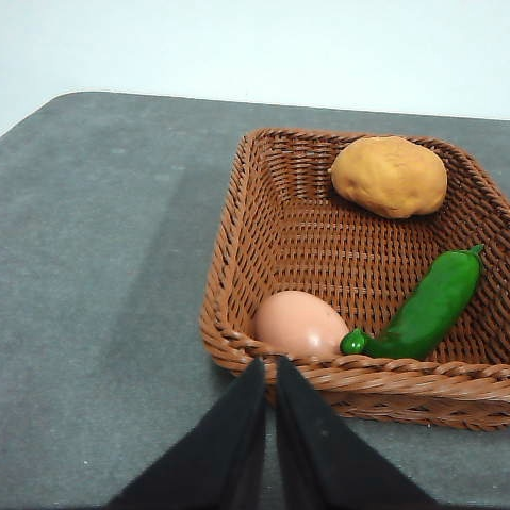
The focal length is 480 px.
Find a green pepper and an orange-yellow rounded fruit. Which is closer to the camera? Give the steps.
Green pepper: pixel (439, 298), depth ≈ 27.8 cm
Orange-yellow rounded fruit: pixel (392, 176), depth ≈ 37.4 cm
Comparison: 27.8 < 37.4
Closer to the camera: green pepper
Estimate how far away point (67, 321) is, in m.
0.30
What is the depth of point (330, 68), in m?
0.69
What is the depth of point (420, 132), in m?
0.65
